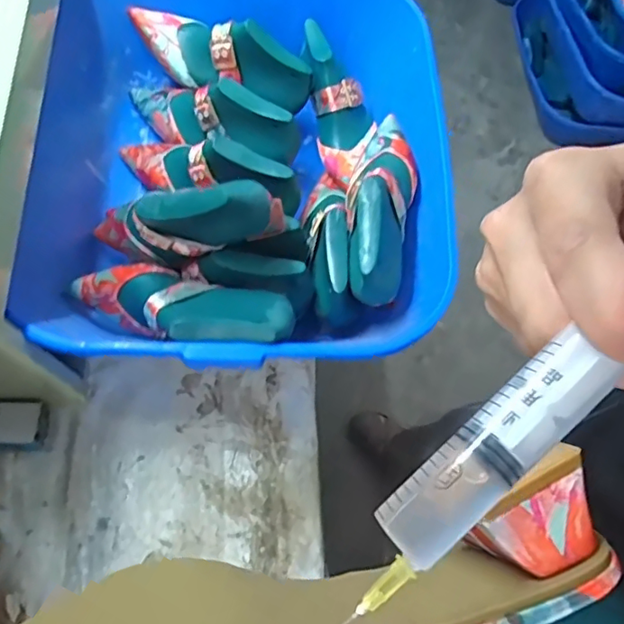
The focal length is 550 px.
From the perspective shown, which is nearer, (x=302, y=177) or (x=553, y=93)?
(x=302, y=177)

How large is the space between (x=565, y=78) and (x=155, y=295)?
139.9 centimetres

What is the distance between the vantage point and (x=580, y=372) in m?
0.15

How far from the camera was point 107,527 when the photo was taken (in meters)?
0.64

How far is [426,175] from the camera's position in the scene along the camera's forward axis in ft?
2.41

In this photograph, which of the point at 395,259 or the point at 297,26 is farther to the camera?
the point at 297,26

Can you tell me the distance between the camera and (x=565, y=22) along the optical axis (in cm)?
145.9

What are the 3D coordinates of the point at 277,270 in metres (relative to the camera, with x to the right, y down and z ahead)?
(-0.041, -0.048, 0.648)

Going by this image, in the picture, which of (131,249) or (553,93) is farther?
(553,93)

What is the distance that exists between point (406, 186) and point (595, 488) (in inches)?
18.97

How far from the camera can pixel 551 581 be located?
0.19m

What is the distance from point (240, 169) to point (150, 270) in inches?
7.15

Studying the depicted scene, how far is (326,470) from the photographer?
128.9 centimetres

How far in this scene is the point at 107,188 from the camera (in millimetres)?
772

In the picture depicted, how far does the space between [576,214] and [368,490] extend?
121.7 cm

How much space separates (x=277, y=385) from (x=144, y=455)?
0.18m

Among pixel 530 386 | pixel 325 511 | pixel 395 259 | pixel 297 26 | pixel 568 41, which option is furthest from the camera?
pixel 568 41

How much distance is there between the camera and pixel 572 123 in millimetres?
1573

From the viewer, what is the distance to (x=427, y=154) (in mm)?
742

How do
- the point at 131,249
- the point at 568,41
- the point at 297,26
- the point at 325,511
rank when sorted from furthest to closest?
the point at 568,41, the point at 325,511, the point at 297,26, the point at 131,249

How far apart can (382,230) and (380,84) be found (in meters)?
0.35

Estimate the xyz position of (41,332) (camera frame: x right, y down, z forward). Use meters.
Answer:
(-0.269, 0.020, 0.548)

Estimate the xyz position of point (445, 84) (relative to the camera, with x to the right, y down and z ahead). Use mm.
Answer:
(405, -686, 1667)
